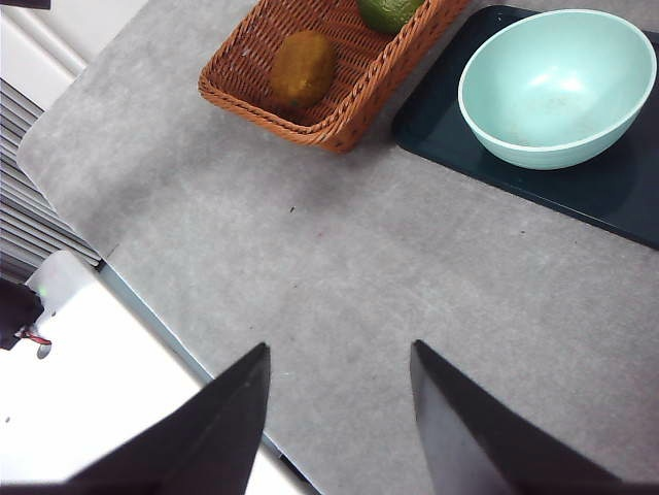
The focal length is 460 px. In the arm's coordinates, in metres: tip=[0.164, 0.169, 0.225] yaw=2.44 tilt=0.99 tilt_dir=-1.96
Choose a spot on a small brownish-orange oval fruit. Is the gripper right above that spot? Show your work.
Small brownish-orange oval fruit: pixel (301, 69)
Spot straight below the gripper: (477, 457)
Error right in the picture ≈ -0.101 m
Error up in the picture ≈ 0.321 m
Picture right, in the arm's axes = (cos(yaw), sin(yaw)) = (cos(2.44), sin(2.44)) = (-0.764, 0.645)
Picture up, in the arm's axes = (-sin(yaw), cos(yaw)) = (-0.645, -0.764)
Move = error right · picture right + error up · picture up = -0.101 · (-0.764, 0.645) + 0.321 · (-0.645, -0.764) = (-0.130, -0.310) m
Goal = tip + move = (0.164, 0.169) + (-0.130, -0.310) = (0.034, -0.141) m
Distance to move = √((-0.130)² + (-0.310)²) = 0.336 m
Lined up (within 0.02 m)? 0.336 ≥ 0.02, so no
